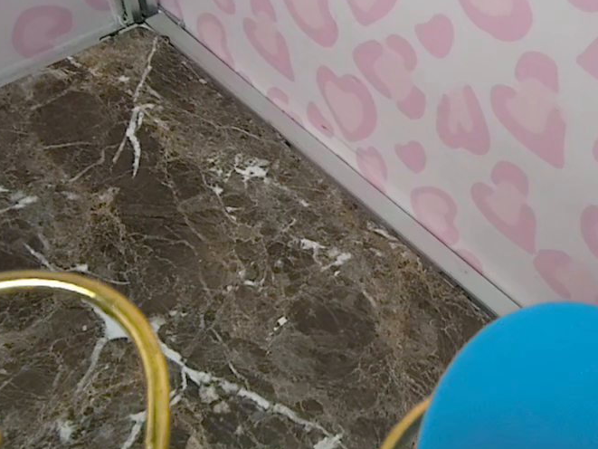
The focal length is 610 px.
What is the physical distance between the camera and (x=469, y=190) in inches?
19.38

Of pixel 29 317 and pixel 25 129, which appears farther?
pixel 25 129

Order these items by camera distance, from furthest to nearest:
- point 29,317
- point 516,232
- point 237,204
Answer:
point 237,204, point 29,317, point 516,232

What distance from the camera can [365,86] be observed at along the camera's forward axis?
0.52m

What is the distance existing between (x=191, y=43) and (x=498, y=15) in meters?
0.40

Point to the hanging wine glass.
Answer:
(597, 400)

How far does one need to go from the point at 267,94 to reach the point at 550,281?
1.124 feet

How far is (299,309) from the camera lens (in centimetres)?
51.3

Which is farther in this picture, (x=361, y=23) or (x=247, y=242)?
(x=247, y=242)

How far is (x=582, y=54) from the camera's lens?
1.108 ft

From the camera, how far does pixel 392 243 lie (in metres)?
0.54

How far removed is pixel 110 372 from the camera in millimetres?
496

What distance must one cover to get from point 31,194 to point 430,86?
33.4cm

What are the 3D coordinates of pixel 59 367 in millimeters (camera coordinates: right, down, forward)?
(-151, 88, 501)

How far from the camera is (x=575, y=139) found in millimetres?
376

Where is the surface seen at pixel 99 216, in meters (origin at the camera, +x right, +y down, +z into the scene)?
(-0.148, -0.009, 0.568)

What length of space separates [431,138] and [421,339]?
0.15 m

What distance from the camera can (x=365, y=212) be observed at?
1.836 ft
